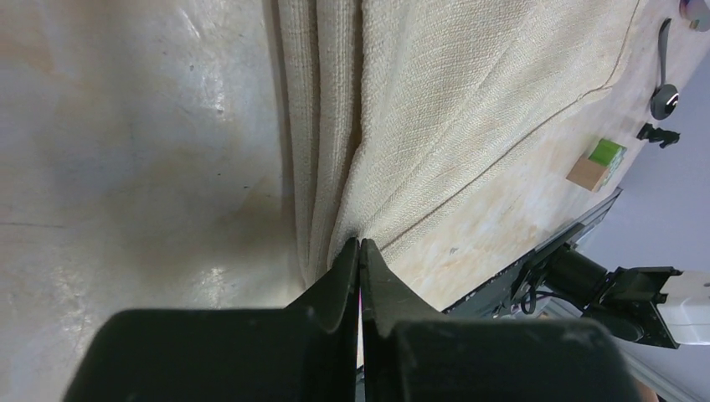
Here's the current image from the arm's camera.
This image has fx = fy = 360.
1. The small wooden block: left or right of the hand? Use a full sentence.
To bring the tool in line with the small wooden block, nudge it right.
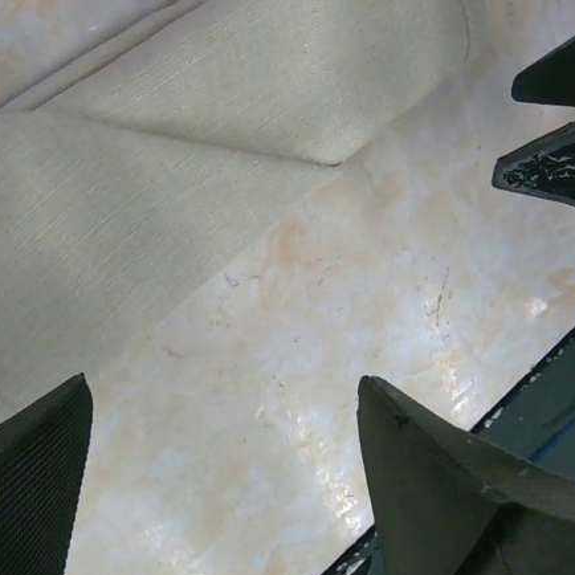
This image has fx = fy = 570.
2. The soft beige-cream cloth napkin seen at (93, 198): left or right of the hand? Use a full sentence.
To bring the tool in line with the soft beige-cream cloth napkin, nudge it left.
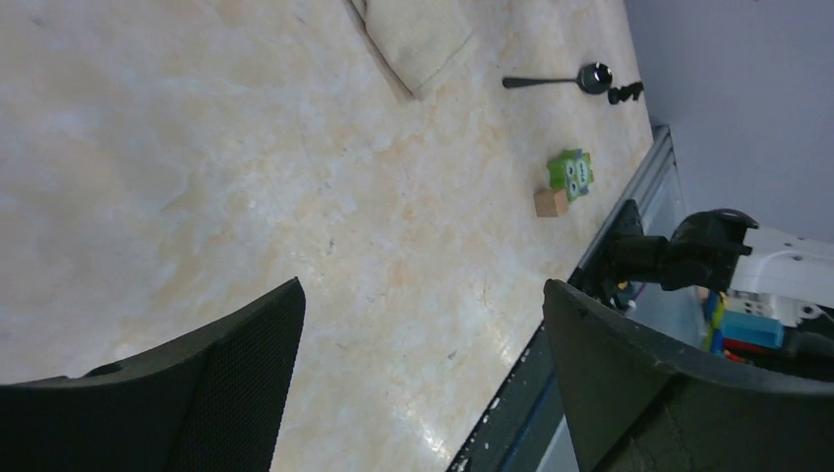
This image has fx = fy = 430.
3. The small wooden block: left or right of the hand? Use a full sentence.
To bring the tool in line with the small wooden block, nudge it right.
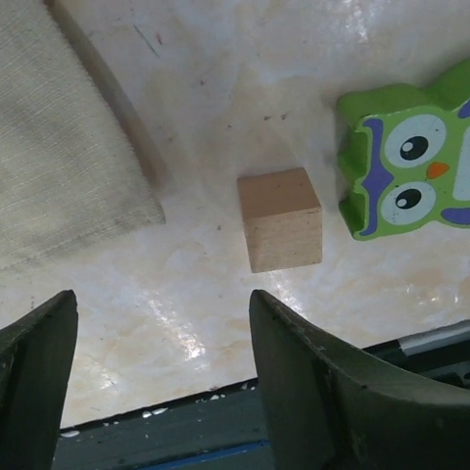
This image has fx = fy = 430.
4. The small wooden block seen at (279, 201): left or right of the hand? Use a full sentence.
To bring the tool in line with the small wooden block seen at (279, 201), nudge it right.
